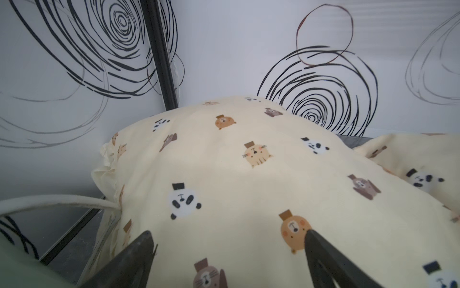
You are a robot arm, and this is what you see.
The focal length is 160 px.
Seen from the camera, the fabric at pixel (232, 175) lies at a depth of six inches.
